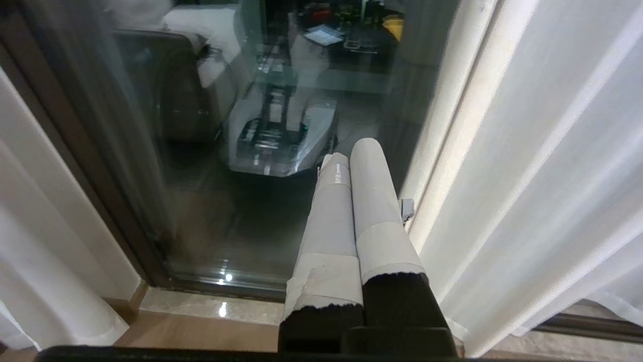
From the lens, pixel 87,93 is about 68 cm away.
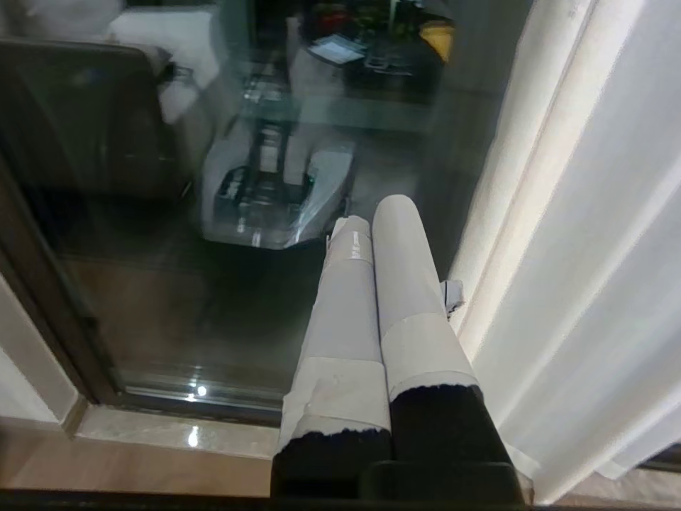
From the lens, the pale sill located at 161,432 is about 118 cm away.
